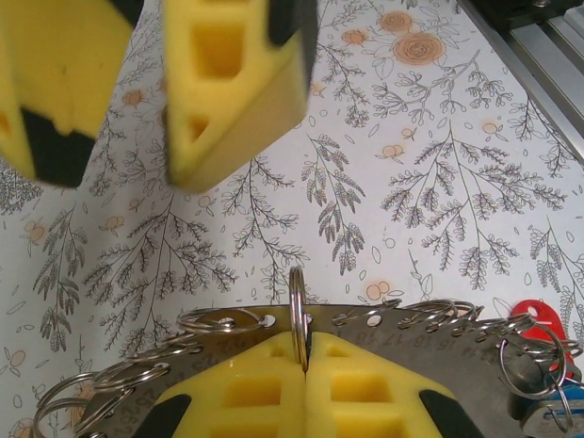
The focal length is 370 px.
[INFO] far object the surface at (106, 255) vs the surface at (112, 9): the surface at (106, 255)
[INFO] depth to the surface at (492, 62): 27.3 centimeters
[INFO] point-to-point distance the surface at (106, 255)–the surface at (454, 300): 22.2 centimeters
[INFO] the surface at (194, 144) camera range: 7.4 centimeters
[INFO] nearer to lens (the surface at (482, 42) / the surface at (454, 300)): the surface at (454, 300)
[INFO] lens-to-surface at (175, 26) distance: 6.8 centimeters
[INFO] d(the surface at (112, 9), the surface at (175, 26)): 5.6 centimeters
